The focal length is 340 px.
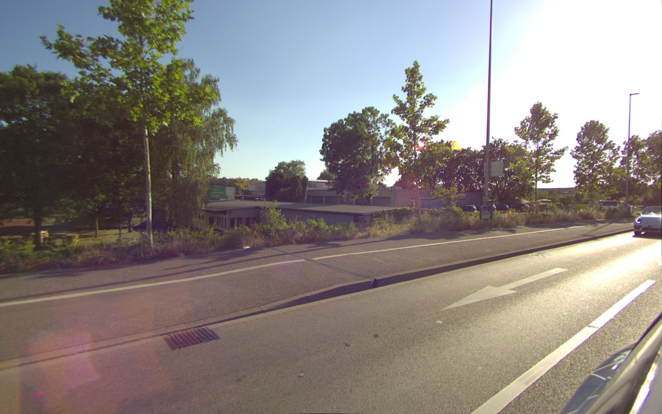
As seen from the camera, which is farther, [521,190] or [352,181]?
[521,190]

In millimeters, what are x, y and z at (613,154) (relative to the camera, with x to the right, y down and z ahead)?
(26377, -4343, 31424)

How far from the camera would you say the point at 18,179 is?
24.8 metres

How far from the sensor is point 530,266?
25.6ft

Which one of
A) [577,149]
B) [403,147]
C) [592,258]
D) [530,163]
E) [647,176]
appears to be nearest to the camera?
[592,258]

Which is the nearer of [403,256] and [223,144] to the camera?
[403,256]

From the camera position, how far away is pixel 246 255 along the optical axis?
790cm

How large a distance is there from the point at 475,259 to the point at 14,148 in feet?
105

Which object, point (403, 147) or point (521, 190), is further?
point (521, 190)

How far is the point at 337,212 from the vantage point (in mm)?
30945

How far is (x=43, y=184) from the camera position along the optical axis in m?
25.8

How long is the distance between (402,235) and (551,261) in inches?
181

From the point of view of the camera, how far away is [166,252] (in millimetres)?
7945

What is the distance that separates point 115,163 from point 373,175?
31.6m

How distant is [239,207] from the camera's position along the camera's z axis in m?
41.7

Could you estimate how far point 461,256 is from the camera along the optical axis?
8.46 metres

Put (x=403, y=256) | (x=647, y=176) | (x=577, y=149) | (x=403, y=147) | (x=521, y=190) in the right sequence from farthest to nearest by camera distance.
1. (x=521, y=190)
2. (x=647, y=176)
3. (x=577, y=149)
4. (x=403, y=147)
5. (x=403, y=256)

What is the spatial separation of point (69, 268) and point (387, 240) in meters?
8.03

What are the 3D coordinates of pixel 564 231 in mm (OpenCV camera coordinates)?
(10759, 1236, 15484)

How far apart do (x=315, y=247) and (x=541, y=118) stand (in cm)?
2260

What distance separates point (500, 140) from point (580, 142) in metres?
48.4

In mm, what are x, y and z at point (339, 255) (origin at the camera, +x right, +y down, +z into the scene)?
(304, 1181, 8013)

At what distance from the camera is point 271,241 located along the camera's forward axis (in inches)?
375
